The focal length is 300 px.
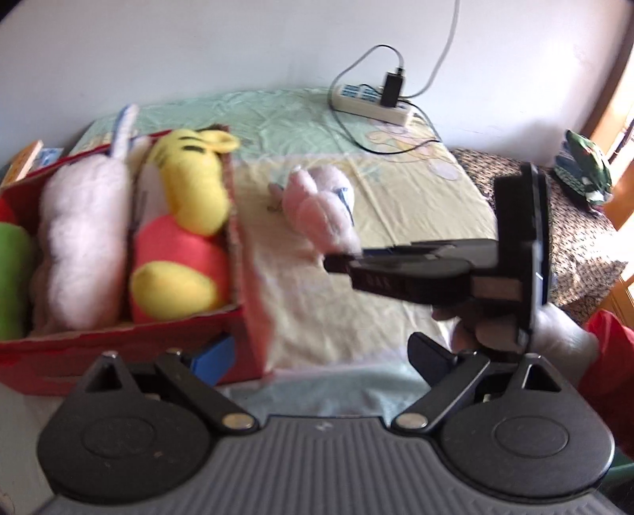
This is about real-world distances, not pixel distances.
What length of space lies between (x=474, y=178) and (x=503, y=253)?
67.5cm

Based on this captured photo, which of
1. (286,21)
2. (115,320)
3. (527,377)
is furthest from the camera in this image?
(286,21)

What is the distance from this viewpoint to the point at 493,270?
14.0 centimetres

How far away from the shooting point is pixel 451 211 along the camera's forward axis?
40.0cm

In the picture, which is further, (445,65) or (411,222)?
(445,65)

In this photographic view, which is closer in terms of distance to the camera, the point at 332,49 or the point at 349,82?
the point at 332,49

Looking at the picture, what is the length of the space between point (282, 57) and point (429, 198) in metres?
0.448

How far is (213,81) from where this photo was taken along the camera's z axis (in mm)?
527

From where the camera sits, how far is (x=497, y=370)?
3.19 inches

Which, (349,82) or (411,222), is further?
(349,82)

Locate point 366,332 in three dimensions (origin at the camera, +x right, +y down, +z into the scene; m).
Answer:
(0.037, 0.066, 0.273)

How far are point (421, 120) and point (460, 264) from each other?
52.7 centimetres

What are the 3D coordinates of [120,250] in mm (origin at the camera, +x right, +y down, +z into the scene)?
(-137, -8, 161)

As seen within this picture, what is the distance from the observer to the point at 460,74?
621 mm

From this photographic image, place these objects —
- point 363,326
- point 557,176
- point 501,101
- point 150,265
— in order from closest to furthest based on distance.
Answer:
1. point 150,265
2. point 363,326
3. point 501,101
4. point 557,176

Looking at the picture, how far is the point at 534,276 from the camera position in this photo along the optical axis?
11.8 cm

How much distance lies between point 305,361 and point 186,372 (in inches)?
7.12

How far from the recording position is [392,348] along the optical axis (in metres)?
0.267

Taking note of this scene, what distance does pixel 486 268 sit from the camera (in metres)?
0.144

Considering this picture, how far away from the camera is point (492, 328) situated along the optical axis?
152 millimetres

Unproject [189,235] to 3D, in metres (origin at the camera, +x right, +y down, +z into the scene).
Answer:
(-0.080, -0.016, 0.158)

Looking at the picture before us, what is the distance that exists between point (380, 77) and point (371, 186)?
1.344 ft

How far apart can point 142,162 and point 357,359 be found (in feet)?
0.816
